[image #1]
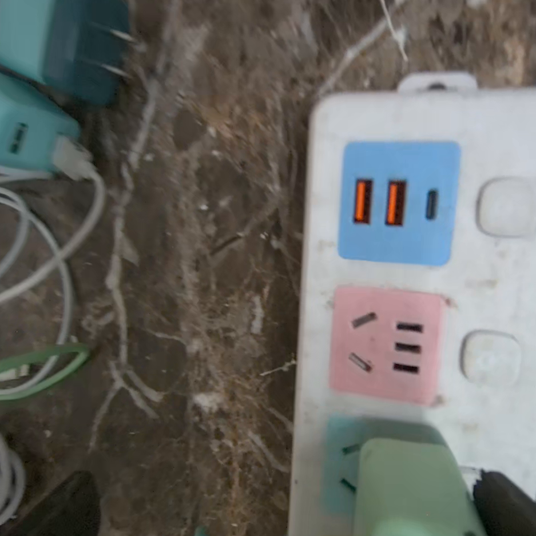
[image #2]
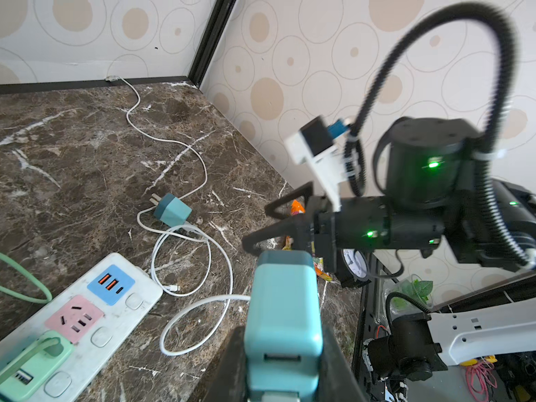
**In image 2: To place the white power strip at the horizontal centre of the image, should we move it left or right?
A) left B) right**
B

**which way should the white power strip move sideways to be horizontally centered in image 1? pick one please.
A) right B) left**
B

